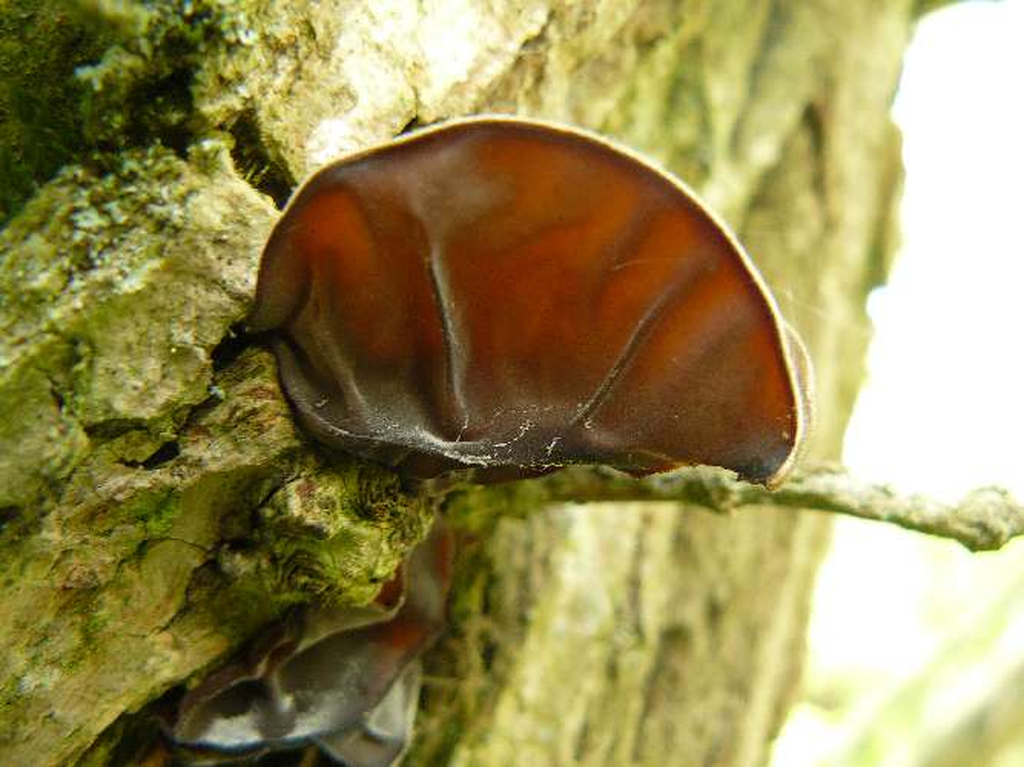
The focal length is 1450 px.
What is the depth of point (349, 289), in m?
0.15
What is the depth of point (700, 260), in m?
0.14
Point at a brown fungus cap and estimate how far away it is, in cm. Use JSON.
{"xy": [525, 310], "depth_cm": 14.8}
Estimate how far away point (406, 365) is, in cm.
15.6
